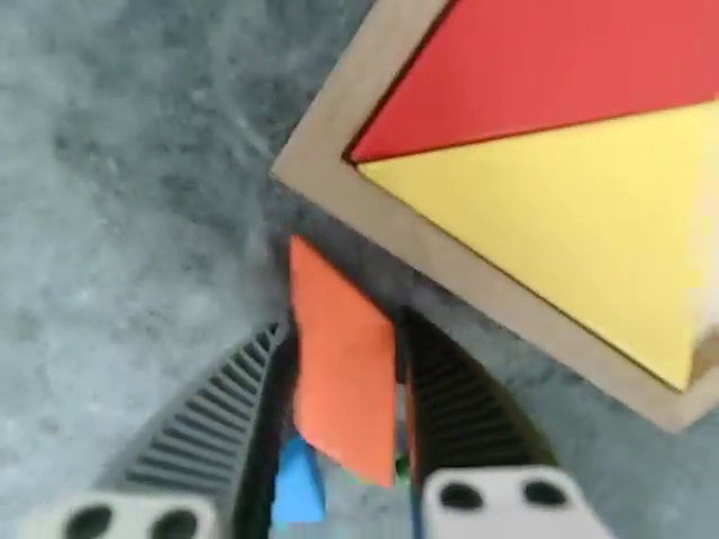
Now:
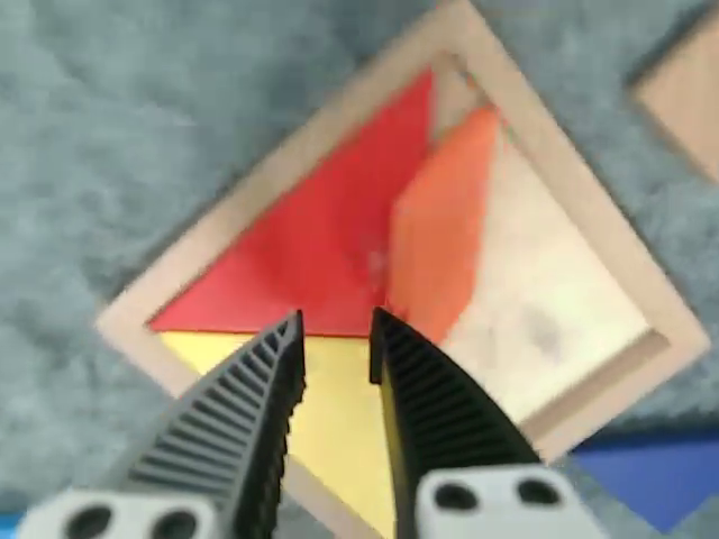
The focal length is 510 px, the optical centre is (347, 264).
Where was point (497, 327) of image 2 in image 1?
out of view
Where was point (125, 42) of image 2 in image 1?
out of view
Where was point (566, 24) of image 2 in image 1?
out of view
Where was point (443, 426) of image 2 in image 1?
on the gripper
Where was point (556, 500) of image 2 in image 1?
on the gripper
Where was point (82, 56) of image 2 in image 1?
out of view
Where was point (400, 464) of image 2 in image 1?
on the gripper
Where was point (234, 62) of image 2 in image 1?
out of view
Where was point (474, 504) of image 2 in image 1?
on the gripper
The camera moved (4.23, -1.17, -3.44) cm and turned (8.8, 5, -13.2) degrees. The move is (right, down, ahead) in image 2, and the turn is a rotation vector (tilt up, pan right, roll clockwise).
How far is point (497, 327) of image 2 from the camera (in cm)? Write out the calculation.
Match in image 1: out of view, so can't triangulate
Depth by eye ≈ 14.0 cm
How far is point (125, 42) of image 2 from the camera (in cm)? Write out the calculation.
Match in image 1: out of view, so can't triangulate
Depth by eye ≈ 11.2 cm
